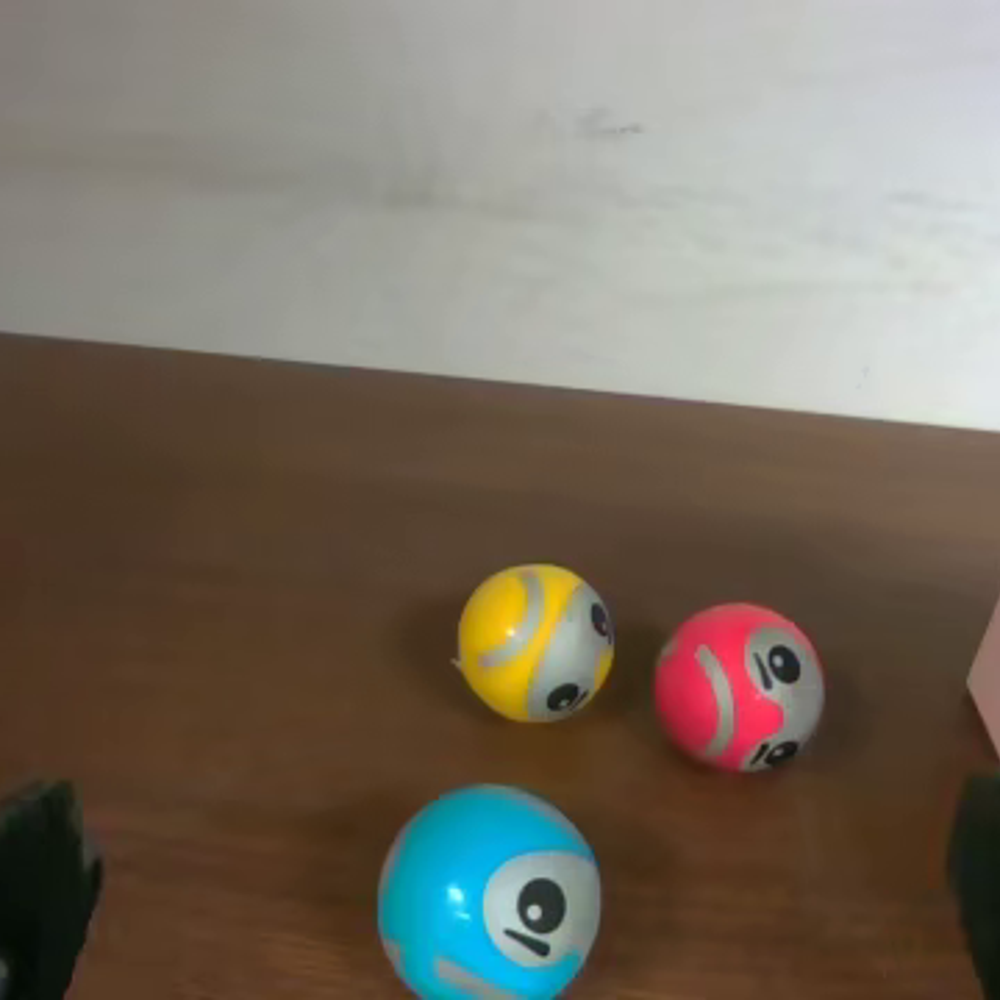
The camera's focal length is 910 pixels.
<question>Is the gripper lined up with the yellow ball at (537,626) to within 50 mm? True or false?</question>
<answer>False.</answer>
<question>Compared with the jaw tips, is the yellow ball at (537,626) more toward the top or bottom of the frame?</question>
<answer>The yellow ball at (537,626) is nearer the top of the frame than the jaw tips.</answer>
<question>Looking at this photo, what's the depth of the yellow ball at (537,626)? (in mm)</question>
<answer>About 321 mm from the camera.</answer>
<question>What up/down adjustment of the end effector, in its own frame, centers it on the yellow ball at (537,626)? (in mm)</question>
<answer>It's 109 mm down.</answer>
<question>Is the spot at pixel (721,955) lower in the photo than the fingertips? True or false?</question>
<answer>True.</answer>
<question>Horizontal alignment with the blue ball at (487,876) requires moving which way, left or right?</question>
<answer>For the blue ball at (487,876), it's left.</answer>
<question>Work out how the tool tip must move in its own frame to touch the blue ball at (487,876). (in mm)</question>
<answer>It's 10 mm left, 108 mm down and 87 mm forward.</answer>
